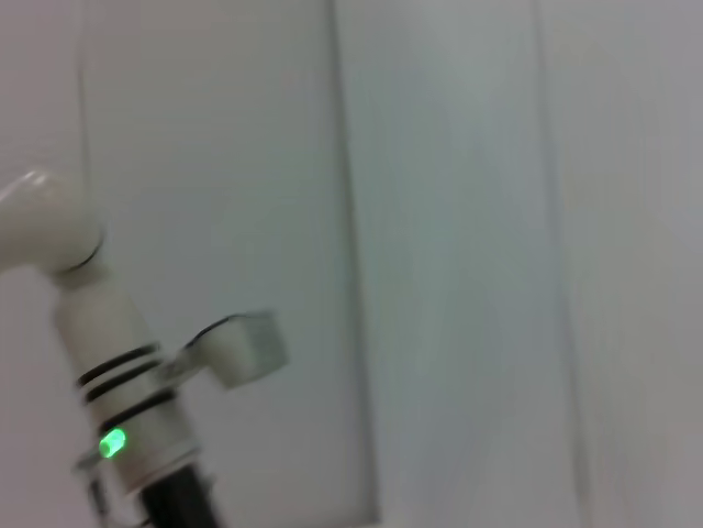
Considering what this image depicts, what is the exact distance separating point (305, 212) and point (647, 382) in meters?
0.504

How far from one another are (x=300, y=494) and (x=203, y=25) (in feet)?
2.003

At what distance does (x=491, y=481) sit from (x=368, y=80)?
0.508m

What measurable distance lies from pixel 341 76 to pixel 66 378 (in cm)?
51.3

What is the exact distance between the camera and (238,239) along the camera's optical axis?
84.9 cm

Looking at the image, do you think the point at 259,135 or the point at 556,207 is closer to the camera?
the point at 556,207

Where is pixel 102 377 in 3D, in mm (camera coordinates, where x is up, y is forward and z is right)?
(-79, 471, -180)

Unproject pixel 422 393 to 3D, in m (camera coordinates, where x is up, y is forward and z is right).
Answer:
(-0.151, 0.790, 0.075)

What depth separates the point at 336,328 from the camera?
2.963ft

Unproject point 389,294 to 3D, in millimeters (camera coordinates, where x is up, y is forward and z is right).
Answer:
(-36, 840, 38)

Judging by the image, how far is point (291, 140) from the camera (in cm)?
89.2

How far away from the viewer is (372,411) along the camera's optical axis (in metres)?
0.874

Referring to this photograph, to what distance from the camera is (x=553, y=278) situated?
59.8 cm

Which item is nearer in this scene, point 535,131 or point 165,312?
point 535,131

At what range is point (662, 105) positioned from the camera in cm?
49.5

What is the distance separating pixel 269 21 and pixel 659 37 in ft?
1.785

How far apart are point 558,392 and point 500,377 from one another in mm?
77

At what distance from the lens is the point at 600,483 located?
56.5 cm

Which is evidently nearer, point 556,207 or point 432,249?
point 556,207

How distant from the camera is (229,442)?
825 millimetres

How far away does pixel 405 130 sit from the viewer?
79.6 cm
